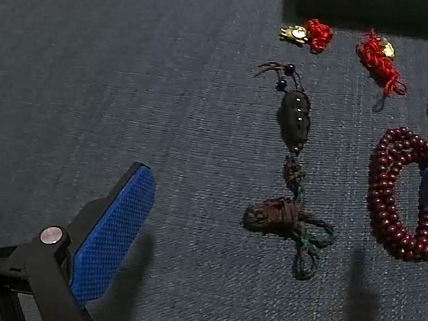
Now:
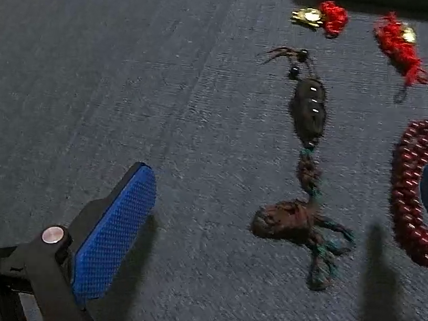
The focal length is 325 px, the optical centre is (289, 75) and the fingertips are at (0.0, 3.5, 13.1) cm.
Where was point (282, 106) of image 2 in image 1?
[271, 115]
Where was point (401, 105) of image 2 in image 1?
[379, 114]
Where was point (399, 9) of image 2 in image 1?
[380, 25]
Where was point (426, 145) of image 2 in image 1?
[402, 150]
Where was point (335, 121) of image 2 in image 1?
[318, 128]
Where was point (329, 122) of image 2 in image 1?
[312, 129]
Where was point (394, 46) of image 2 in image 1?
[374, 60]
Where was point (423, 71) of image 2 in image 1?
[400, 83]
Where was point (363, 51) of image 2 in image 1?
[345, 65]
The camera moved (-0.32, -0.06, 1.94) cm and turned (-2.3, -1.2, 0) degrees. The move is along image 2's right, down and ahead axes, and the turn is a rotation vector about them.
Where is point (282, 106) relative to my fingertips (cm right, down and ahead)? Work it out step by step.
In image 1: (271, 115)
Lens distortion: small
With the camera's turn undone = (271, 115) rotated by (2.3, 1.2, 0) degrees = (278, 102)
Shift in x = 278 - 282 = -4 px, too small to triangulate
Depth ≈ 17.2 cm
Right of the camera = (x - centre x) × depth / focal length = (282 - 289) × 17.2 / 325 = -0.4 cm
Down from the camera = (y - centre y) × depth / focal length = (106 - 75) × 17.2 / 325 = 1.6 cm
Offset = (right, down, depth) - fingertips = (-0.4, 1.6, 17.2) - (0.0, 3.5, 13.1) = (-0.4, -1.9, 4.1) cm
Would the fingertips close on that exact spot? no
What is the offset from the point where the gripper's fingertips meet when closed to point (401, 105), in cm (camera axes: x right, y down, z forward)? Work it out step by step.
In image 1: (379, 114)
Lens distortion: too large to triangulate
Depth ≈ 17.8 cm
Right of the camera ≈ 6.4 cm
Down from the camera ≈ 1.7 cm
Offset = (right, down, depth) - fingertips = (6.4, 1.7, 17.8) - (0.0, 3.5, 13.1) = (6.4, -1.8, 4.7) cm
Would the fingertips close on that exact spot? no
